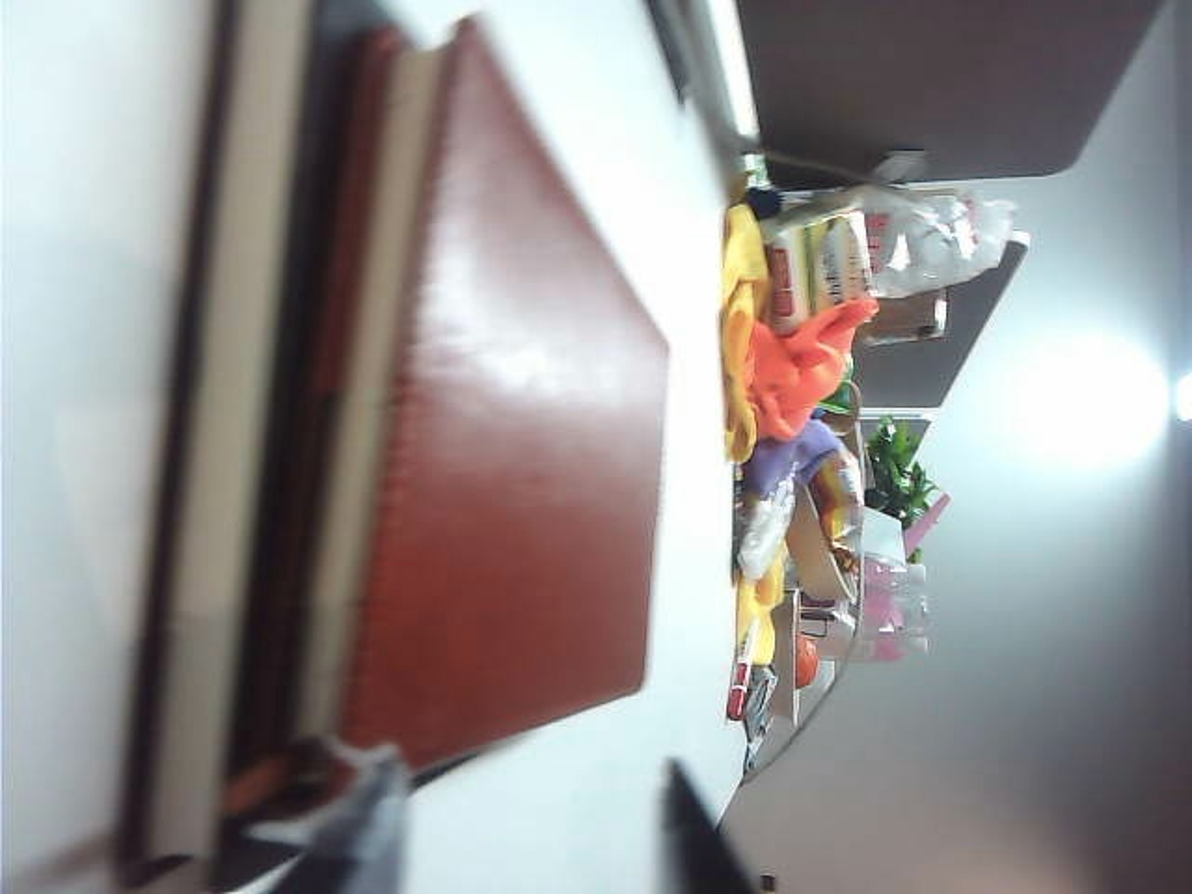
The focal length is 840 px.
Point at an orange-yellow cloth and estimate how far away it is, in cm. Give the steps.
Location: (742, 274)
Opposite edges: (745, 205), (745, 459)
Apparent size = 459 - 205 = 254 px
True size: about 24.7 cm
Depth = focal length * true size / apparent size = 840 * 24.7 / 254 = 81.7 cm
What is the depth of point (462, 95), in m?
0.159
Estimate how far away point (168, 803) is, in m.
0.146
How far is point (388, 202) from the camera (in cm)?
15.4
